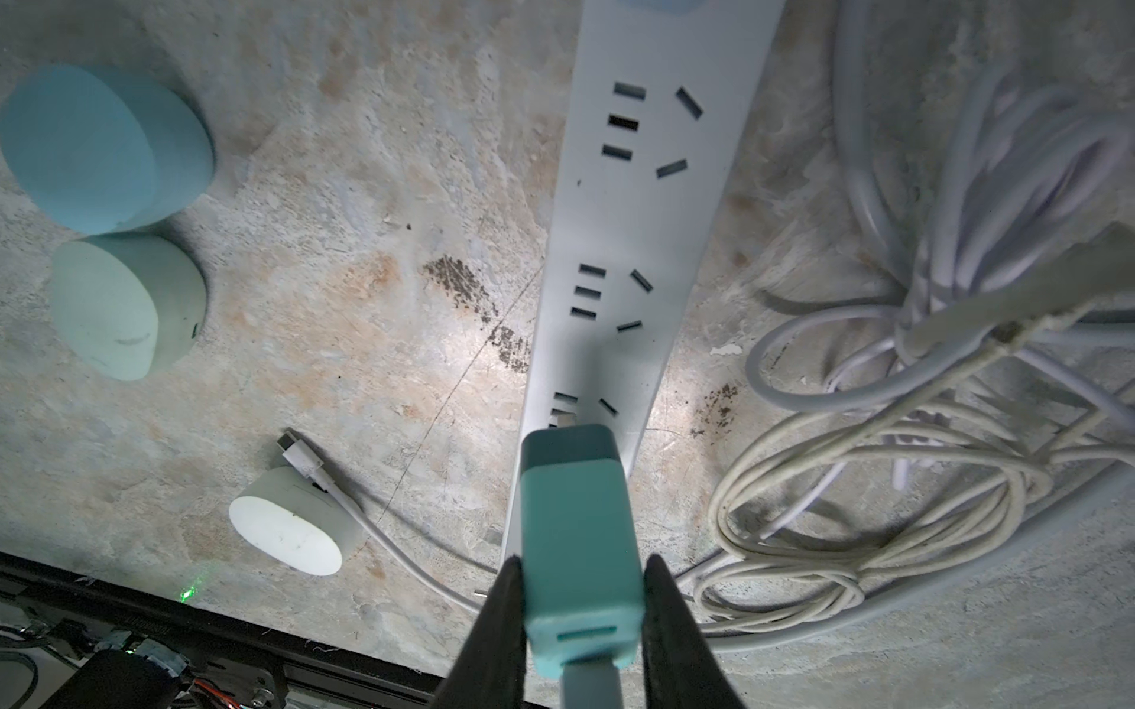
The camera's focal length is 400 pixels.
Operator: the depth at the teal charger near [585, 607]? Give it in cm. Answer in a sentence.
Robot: The z-distance from the camera to the teal charger near [585, 607] is 7.8 cm.
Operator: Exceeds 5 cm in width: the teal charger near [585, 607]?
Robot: no
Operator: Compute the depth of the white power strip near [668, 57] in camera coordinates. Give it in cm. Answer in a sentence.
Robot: The distance from the camera to the white power strip near [668, 57] is 9.0 cm.
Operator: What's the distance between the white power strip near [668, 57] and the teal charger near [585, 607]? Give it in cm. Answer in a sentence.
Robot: In the real scene, the white power strip near [668, 57] and the teal charger near [585, 607] are separated by 11.1 cm, point to point.
